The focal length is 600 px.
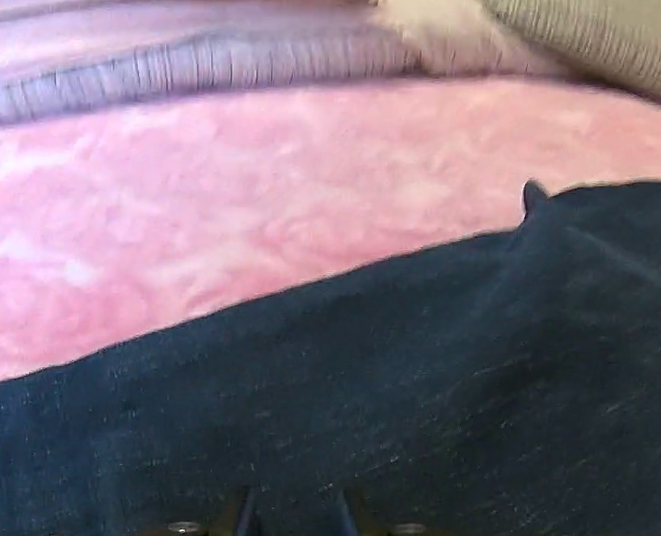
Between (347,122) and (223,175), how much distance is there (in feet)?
0.663

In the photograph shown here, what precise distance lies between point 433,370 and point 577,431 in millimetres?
55

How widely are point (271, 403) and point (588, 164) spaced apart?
0.476 m

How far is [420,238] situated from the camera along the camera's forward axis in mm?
371

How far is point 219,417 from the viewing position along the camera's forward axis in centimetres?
18.7

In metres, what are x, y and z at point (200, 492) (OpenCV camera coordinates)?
(-0.036, 0.062, 0.160)

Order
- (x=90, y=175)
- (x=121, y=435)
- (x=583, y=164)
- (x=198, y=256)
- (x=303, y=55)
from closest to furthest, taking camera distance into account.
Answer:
(x=121, y=435) < (x=198, y=256) < (x=90, y=175) < (x=583, y=164) < (x=303, y=55)

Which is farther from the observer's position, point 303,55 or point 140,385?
point 303,55

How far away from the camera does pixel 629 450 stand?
17.7cm

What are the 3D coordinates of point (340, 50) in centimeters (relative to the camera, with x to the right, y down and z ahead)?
(1.5, -28.4, 75.5)

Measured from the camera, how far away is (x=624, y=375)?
0.212 metres

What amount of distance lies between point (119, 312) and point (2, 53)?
0.490 m

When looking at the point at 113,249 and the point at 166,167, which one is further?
the point at 166,167

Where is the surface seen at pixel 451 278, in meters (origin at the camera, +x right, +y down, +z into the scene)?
(0.054, 0.004, 0.269)

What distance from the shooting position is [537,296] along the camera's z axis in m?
0.253

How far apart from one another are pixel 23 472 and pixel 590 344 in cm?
21.2

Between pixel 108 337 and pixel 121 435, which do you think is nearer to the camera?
pixel 121 435

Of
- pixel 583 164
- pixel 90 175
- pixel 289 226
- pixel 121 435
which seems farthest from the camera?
pixel 583 164

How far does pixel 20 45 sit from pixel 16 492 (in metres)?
0.602

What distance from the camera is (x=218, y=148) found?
1.731 ft

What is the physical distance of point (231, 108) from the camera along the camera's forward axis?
0.653 metres

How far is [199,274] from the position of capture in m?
0.316

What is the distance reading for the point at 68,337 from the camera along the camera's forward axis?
25.4 cm
